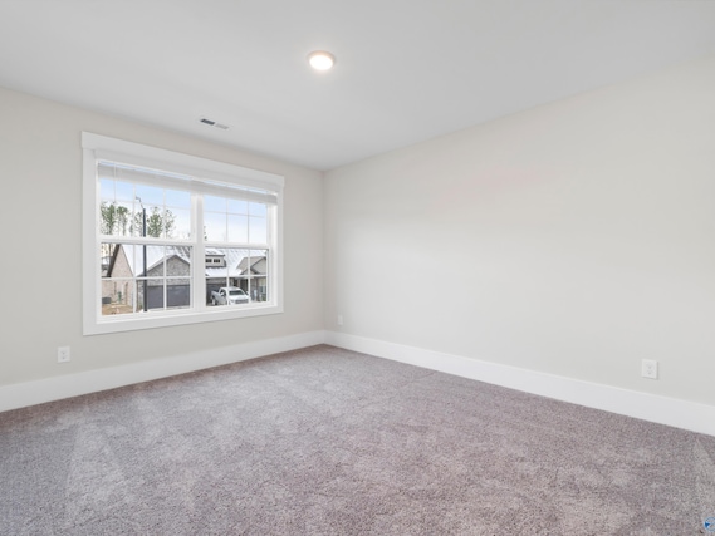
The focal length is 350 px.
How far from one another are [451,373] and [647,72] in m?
2.81

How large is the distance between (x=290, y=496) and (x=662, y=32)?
3.18 meters

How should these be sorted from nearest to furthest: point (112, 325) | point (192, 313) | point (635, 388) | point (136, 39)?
1. point (136, 39)
2. point (635, 388)
3. point (112, 325)
4. point (192, 313)

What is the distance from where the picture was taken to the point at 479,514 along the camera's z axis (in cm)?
155

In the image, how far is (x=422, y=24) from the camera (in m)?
1.96

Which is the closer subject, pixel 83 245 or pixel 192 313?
pixel 83 245

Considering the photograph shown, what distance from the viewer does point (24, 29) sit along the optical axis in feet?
6.47

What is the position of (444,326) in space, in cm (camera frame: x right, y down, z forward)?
(87, 60, 359)

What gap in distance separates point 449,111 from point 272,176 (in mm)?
2192

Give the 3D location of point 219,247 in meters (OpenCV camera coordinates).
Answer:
(-1.54, -0.22, 3.93)

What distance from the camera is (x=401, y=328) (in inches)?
157

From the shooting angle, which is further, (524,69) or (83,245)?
(83,245)

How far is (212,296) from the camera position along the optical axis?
3905 mm

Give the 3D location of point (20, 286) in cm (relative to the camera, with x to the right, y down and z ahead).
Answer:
(-257, 14, 268)

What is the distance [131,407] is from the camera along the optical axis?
8.76ft

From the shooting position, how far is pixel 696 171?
7.50ft

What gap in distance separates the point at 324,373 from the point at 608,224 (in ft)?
8.91

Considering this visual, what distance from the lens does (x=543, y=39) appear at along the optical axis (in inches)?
81.8

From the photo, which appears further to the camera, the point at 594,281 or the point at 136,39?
the point at 594,281

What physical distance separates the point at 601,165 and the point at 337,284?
3069mm

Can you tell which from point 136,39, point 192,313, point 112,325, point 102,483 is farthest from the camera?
point 192,313

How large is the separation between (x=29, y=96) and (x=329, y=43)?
2.43m

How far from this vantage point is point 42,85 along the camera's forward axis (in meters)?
2.57
